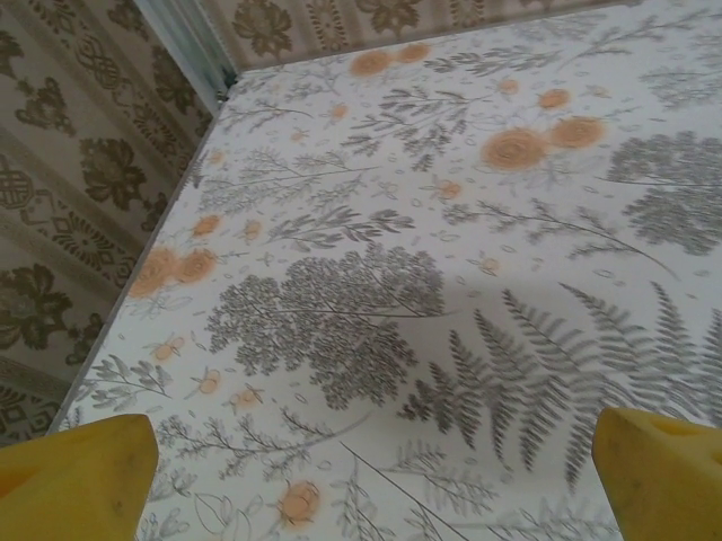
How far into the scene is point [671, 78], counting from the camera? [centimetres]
The camera is 29 cm from point [671, 78].

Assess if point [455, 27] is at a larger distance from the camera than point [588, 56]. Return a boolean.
true

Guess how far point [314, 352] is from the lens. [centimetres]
It's roughly 26 cm from the lens.

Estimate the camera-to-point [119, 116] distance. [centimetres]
That's 41 cm.

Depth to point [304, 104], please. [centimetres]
About 40 cm.

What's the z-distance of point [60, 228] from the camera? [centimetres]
Roughly 36 cm.

